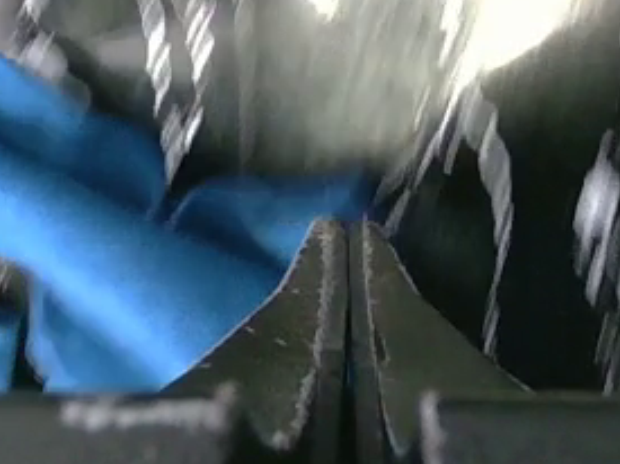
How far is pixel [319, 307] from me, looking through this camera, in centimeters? 10.5 centimeters
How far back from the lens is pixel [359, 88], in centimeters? 14.7 centimeters
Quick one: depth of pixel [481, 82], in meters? 0.130 meters
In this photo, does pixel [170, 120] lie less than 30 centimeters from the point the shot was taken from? yes
